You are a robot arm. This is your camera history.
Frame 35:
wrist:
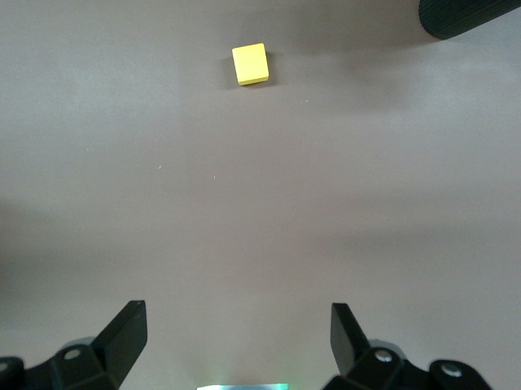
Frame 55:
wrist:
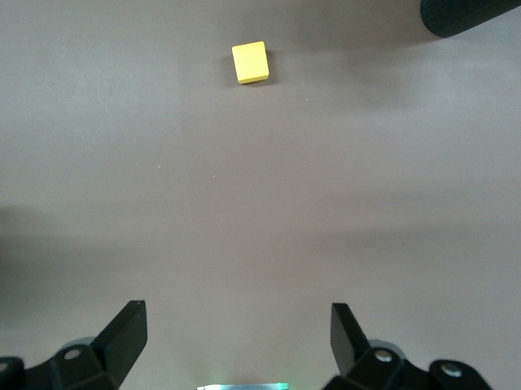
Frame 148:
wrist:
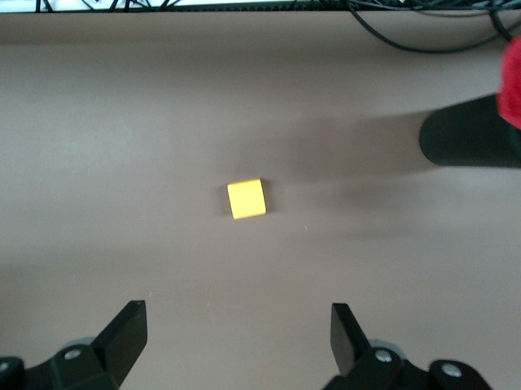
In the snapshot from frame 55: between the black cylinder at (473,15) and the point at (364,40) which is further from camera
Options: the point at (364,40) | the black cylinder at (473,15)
the point at (364,40)
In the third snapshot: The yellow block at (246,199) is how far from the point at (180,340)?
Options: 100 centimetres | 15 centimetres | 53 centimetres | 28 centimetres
28 centimetres
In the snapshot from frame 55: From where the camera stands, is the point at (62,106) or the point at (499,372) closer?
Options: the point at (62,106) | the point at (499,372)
the point at (62,106)
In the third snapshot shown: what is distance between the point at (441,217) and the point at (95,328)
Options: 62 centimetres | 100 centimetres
62 centimetres
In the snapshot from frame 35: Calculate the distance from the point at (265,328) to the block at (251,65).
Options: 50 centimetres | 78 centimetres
50 centimetres
